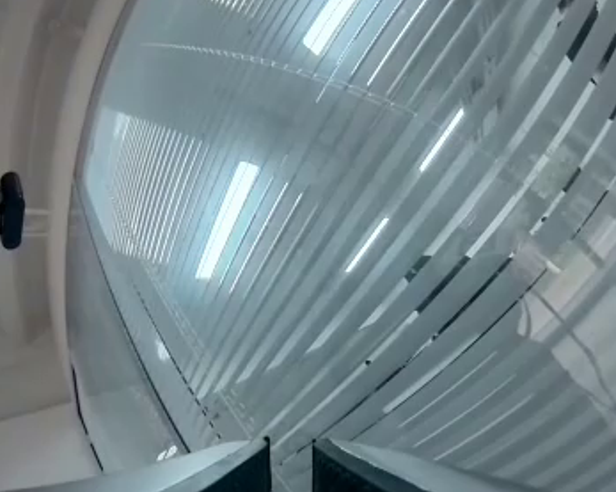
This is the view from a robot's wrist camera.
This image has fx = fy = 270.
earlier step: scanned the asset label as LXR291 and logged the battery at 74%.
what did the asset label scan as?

LXR291

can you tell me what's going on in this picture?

it's a tilted, fisheye-style view of a glassy surface covered in pale diagonal stripes with bright lights showing in it, and the gripper's tips poking in at the bottom.

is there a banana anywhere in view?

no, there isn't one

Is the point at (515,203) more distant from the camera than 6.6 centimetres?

Yes

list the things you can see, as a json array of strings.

["striped glassy surface", "bright strip lights", "small dark rounded object at the left edge", "pale wall", "gripper tips"]

